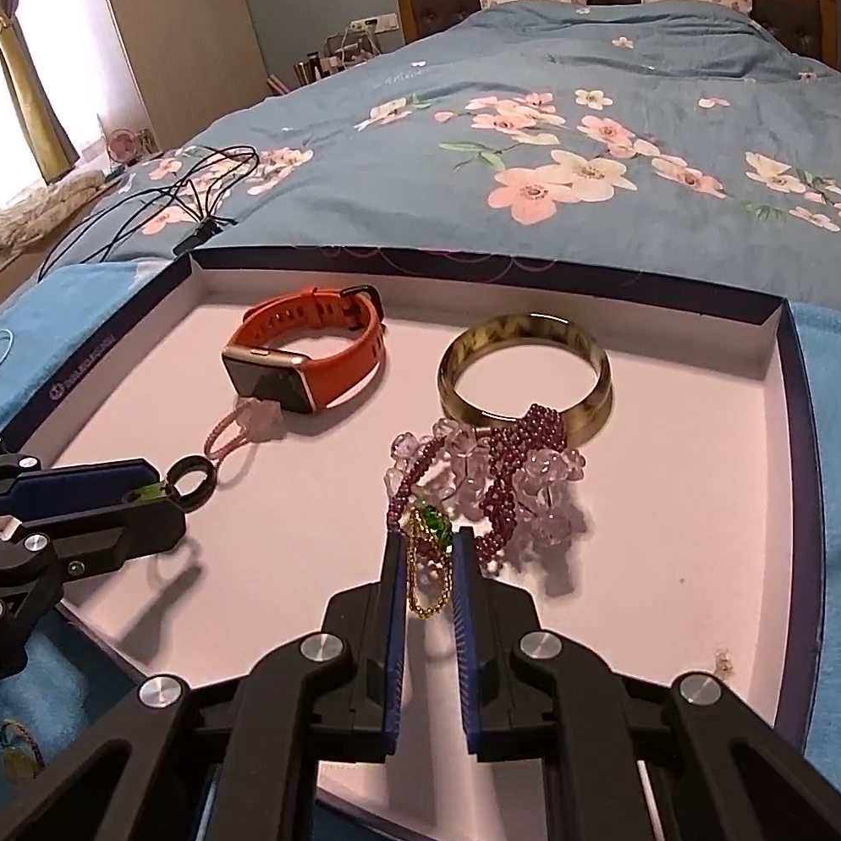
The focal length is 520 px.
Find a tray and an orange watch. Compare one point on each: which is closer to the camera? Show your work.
Tray: pixel (697, 558), depth ≈ 12.8 cm
Orange watch: pixel (302, 382), depth ≈ 18.1 cm
Compare the depths: 12.8 < 18.1
Closer: tray
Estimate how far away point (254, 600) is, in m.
0.14
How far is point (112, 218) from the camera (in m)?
0.75
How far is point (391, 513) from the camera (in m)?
0.15
